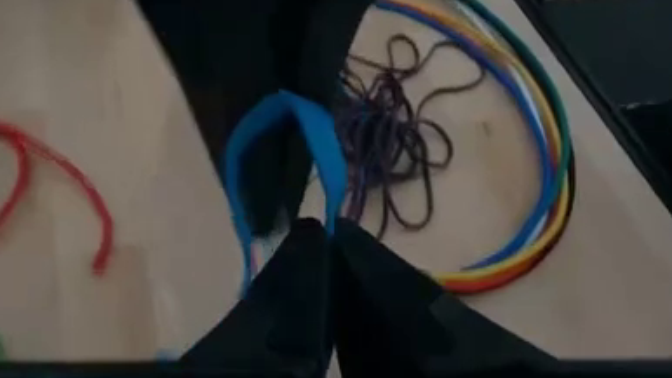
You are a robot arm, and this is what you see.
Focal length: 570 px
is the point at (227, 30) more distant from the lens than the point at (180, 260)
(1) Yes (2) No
(2) No

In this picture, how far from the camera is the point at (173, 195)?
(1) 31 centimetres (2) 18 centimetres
(1) 31 centimetres

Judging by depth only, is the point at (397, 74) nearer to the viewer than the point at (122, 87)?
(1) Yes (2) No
(2) No

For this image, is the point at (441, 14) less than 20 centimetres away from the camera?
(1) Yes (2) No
(2) No

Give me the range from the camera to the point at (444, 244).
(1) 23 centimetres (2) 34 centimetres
(2) 34 centimetres

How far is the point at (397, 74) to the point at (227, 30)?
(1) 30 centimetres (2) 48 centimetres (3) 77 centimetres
(1) 30 centimetres

